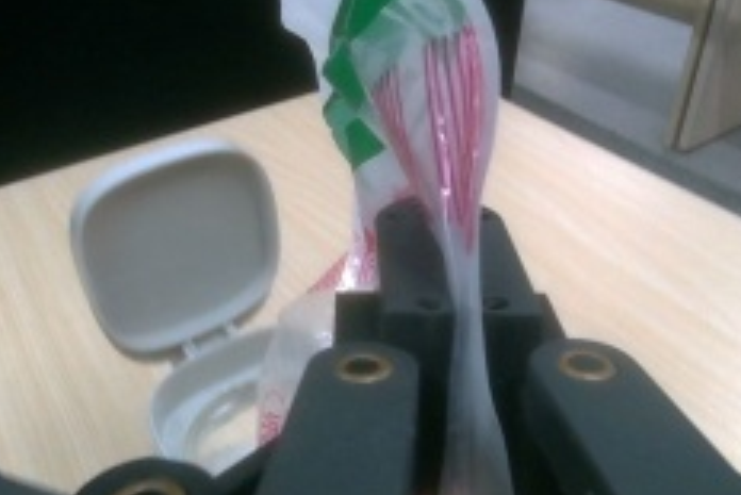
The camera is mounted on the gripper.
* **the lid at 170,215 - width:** 7 centimeters.
